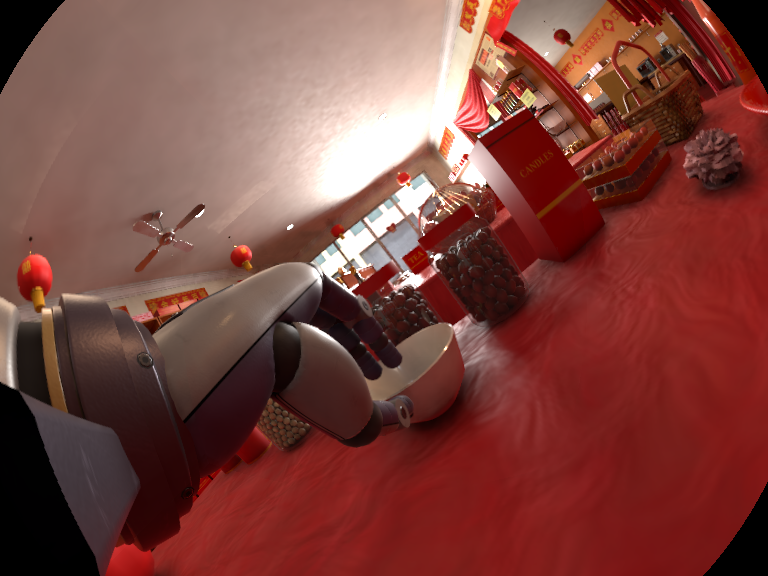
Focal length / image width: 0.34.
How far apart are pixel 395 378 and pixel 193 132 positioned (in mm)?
2450

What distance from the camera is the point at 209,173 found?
2072 millimetres

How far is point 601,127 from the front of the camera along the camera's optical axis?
14.753 feet

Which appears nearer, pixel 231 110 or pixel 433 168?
pixel 231 110

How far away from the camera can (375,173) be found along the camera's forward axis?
558.6cm

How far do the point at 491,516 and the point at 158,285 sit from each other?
4.20m

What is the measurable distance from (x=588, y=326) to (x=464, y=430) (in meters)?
0.13

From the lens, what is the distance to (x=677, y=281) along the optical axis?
103 mm

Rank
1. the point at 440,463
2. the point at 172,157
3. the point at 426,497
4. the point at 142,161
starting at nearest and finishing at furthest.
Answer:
the point at 426,497, the point at 440,463, the point at 142,161, the point at 172,157

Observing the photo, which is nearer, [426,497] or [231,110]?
[426,497]

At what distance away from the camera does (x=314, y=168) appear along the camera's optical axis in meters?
3.61

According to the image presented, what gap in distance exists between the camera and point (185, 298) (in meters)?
3.15

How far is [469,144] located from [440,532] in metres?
5.25

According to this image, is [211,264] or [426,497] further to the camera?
[211,264]

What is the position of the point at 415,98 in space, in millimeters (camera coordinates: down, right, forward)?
(-3050, 507, 3379)

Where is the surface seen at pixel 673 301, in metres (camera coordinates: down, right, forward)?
(0.009, 0.202, 0.098)

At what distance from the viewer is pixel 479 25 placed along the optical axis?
62.79 inches

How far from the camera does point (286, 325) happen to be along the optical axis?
0.08 metres

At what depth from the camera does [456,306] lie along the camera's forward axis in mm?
1228

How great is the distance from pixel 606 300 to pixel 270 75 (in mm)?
2539

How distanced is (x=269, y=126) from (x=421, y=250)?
6.712 feet

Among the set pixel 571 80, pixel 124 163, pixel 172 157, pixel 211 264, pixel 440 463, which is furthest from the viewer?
pixel 571 80

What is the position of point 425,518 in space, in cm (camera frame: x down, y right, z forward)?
(14.5, 2.6, 11.6)
